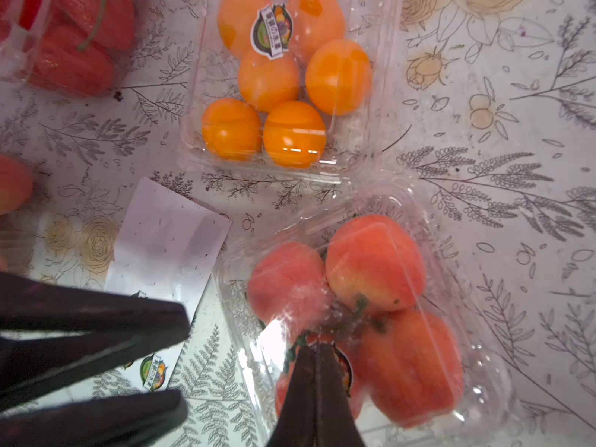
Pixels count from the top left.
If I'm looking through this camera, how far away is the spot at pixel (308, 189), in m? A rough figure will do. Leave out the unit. 0.15
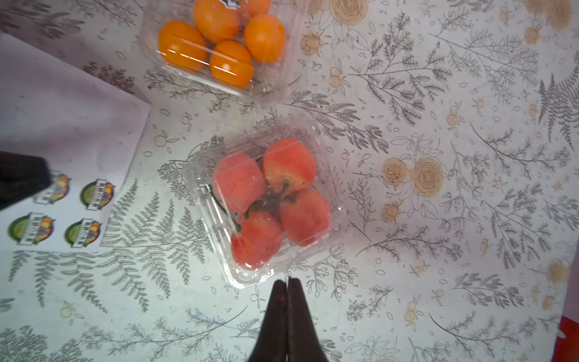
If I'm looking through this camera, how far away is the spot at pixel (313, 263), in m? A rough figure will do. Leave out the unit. 0.20
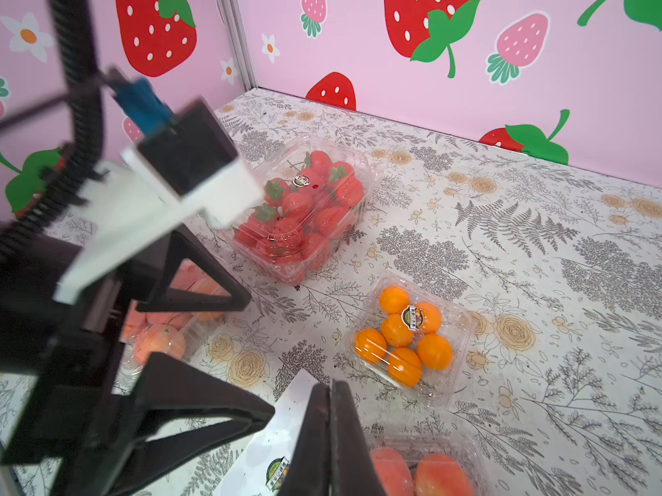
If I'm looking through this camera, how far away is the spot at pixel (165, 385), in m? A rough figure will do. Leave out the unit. 0.13
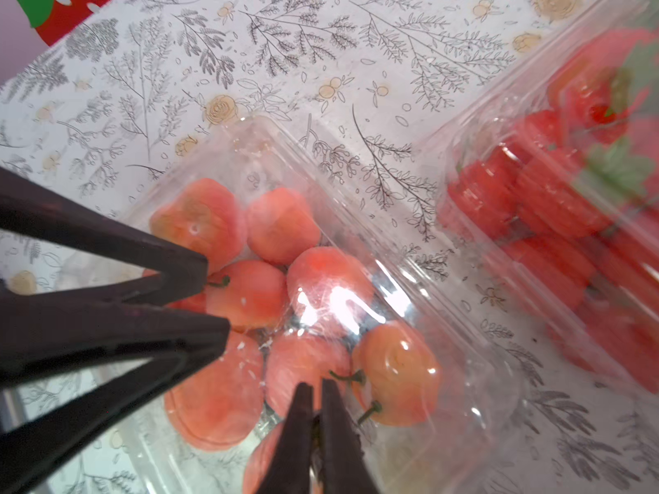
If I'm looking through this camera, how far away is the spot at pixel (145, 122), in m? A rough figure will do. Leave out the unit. 0.24
